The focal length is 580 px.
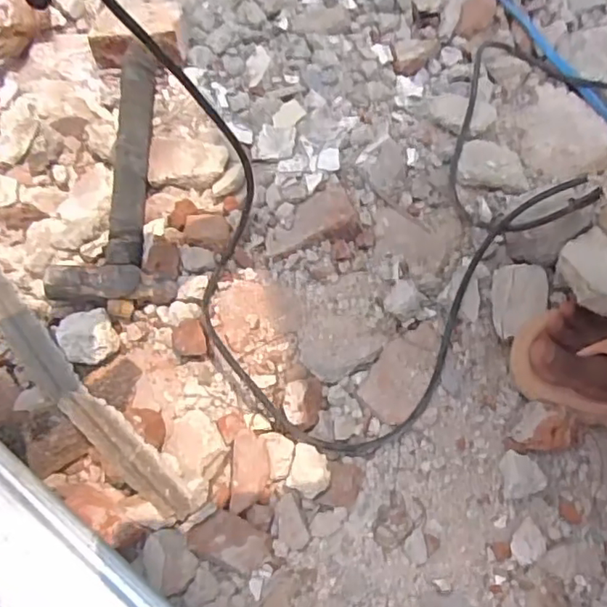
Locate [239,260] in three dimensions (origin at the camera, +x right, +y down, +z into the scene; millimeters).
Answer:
(-60, -38, 575)

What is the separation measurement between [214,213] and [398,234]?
18.8 cm

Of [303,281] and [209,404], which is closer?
[209,404]

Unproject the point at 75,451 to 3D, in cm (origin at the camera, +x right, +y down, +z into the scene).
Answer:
(-18.4, 12.1, 46.8)

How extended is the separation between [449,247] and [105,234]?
1.071 ft

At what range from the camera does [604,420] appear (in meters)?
0.47

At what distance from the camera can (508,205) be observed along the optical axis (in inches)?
23.38

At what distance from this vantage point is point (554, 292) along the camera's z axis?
21.36 inches

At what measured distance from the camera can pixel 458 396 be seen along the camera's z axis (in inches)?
19.46

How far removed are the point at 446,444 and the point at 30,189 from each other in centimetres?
47.3

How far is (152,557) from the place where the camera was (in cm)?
42.3

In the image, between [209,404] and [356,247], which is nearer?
[209,404]

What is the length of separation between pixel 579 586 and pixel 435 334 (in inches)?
9.30

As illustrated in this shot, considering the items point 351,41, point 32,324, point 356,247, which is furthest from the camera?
point 351,41

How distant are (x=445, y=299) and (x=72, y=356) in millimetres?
328

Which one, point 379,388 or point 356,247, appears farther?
point 356,247

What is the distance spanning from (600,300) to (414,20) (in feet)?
1.40

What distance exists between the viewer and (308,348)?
518 mm

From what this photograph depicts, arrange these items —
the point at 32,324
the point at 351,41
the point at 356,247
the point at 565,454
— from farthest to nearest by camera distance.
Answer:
1. the point at 351,41
2. the point at 356,247
3. the point at 32,324
4. the point at 565,454

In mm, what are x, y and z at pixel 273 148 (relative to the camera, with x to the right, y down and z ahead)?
(-29, -155, 626)

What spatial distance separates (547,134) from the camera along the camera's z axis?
0.64 meters

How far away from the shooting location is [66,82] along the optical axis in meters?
0.68

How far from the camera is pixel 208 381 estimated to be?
509mm
